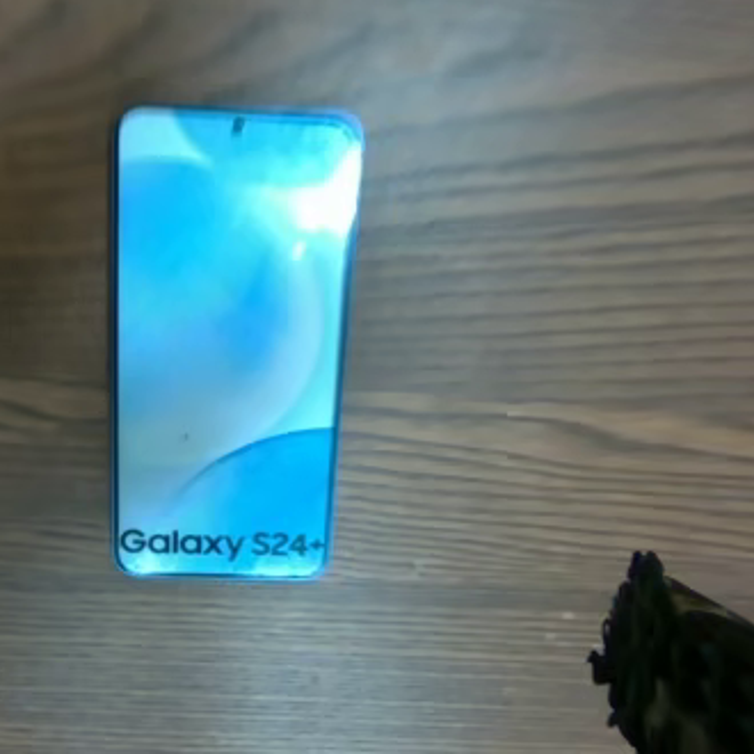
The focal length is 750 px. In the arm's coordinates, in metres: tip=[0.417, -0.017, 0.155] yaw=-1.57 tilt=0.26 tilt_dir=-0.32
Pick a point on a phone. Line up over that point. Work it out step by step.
Phone: pixel (234, 213)
Spot straight below the gripper: (247, 351)
Gap right in the image ≈ -0.005 m
Gap up in the image ≈ 0.045 m
Image right, in the arm's axes = (cos(yaw), sin(yaw)) = (cos(-1.57), sin(-1.57)) = (0.001, -1.000)
Image up, in the arm's axes = (-sin(yaw), cos(yaw)) = (1.000, 0.001)
Move = gap right · image right + gap up · image up = -0.005 · (0.001, -1.000) + 0.045 · (1.000, 0.001) = (0.045, 0.005) m
Target = tip + move = (0.417, -0.017) + (0.045, 0.005) = (0.462, -0.012) m
Distance to move = √(0.045² + 0.005²) = 0.045 m
Lined up before the move (within 0.02 m)? 0.045 ≥ 0.02, so no
